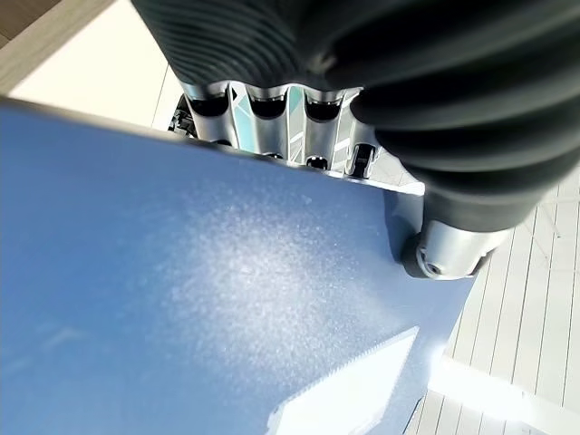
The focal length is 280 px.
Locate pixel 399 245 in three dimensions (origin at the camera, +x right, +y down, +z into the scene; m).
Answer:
(0.036, 0.004, 0.100)

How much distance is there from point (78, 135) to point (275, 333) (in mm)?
68

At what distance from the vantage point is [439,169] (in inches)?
2.48

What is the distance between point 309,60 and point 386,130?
2.4 centimetres

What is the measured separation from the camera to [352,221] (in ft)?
0.287

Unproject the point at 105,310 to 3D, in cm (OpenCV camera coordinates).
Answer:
(-3.7, 1.5, 5.5)

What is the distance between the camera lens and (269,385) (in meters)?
0.094

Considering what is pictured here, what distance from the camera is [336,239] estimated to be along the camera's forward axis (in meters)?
0.087

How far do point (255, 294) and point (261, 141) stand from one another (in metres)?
0.084

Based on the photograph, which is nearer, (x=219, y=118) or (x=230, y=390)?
(x=230, y=390)

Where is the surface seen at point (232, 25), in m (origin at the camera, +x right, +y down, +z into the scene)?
(-0.014, -0.045, 0.062)

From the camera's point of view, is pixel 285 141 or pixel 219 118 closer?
pixel 219 118

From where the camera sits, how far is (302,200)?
0.075m

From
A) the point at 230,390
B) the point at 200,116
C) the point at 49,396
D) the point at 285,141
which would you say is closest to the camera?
the point at 49,396

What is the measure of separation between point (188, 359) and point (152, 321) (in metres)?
0.016

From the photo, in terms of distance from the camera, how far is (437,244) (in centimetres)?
8.1

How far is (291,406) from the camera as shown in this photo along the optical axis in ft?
0.341

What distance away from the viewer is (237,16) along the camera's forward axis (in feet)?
0.195

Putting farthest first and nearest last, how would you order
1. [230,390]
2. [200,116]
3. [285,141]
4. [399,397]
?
[399,397] → [285,141] → [200,116] → [230,390]

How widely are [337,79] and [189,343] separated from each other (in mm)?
71

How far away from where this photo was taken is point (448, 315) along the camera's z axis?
157 millimetres

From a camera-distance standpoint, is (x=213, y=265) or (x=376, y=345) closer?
(x=213, y=265)

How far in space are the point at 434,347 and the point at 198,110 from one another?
17.1cm
